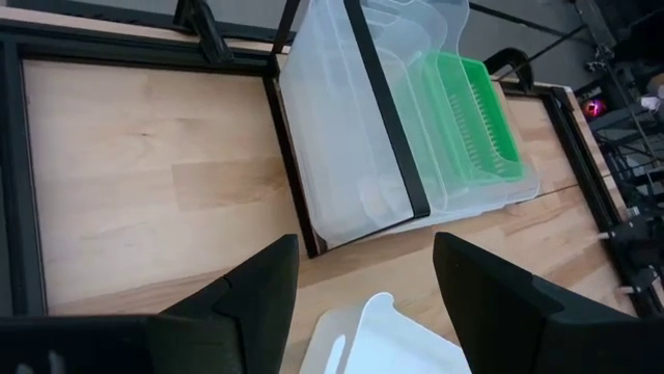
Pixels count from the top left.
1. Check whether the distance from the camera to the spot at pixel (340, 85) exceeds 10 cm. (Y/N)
Y.
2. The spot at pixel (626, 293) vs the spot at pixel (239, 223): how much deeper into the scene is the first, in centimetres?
I'd say 34.4 cm.
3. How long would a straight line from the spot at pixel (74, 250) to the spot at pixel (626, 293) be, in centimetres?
Roughly 86.8 cm.
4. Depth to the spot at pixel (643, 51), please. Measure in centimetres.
Close to 318.0 cm.
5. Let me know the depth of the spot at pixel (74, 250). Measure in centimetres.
The depth is 23.4 cm.
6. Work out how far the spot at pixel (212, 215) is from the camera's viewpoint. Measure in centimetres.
Depth: 29.1 cm.
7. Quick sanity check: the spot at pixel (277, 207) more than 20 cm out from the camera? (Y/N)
Y.
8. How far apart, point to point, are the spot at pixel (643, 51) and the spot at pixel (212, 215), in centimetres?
They're about 441.3 cm apart.
